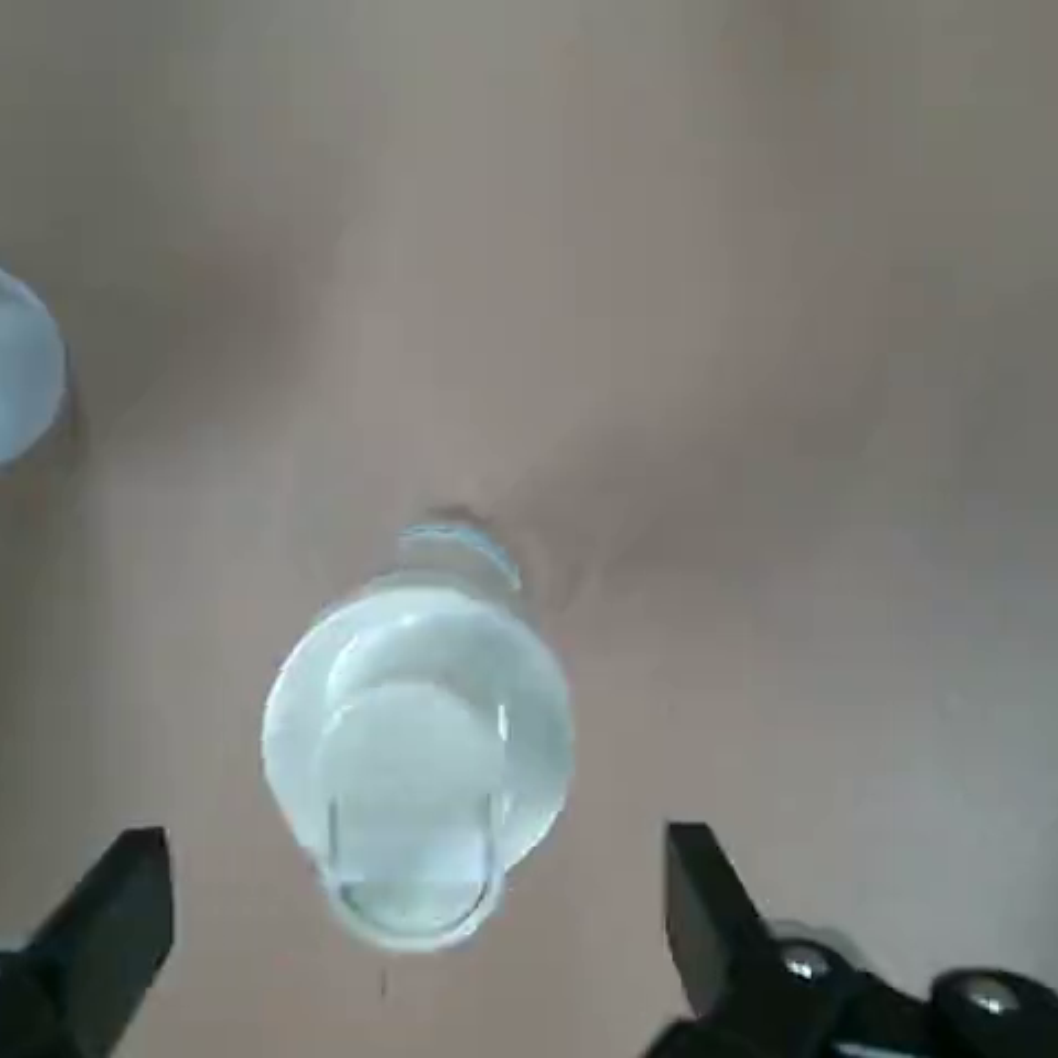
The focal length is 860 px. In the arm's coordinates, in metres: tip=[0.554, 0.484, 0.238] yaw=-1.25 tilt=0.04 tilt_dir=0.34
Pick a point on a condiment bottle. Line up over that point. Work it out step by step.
Condiment bottle: pixel (415, 750)
Spot straight below the gripper: (428, 814)
Offset right in the picture ≈ -0.002 m
Offset up in the picture ≈ 0.012 m
Picture right, in the arm's axes = (cos(yaw), sin(yaw)) = (cos(-1.25), sin(-1.25)) = (0.315, -0.949)
Picture up, in the arm's axes = (-sin(yaw), cos(yaw)) = (0.949, 0.315)
Move = offset right × picture right + offset up × picture up = -0.002 × (0.315, -0.949) + 0.012 × (0.949, 0.315) = (0.011, 0.006) m
Target = tip + move = (0.554, 0.484) + (0.011, 0.006) = (0.565, 0.490) m
Distance to move = √(0.011² + 0.006²) = 0.013 m
Lined up before moving (within 0.02 m)? 0.013 < 0.02, so yes
